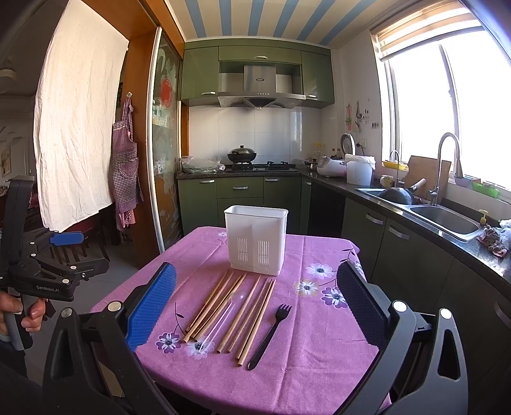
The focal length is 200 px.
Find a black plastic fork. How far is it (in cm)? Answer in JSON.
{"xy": [271, 332], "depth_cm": 30.4}
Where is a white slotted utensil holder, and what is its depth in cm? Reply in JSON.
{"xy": [255, 244], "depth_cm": 46.0}
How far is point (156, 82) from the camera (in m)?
1.229
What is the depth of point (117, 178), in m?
1.186
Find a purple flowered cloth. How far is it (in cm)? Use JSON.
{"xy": [319, 367], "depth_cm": 22.2}
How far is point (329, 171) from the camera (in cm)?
159.3
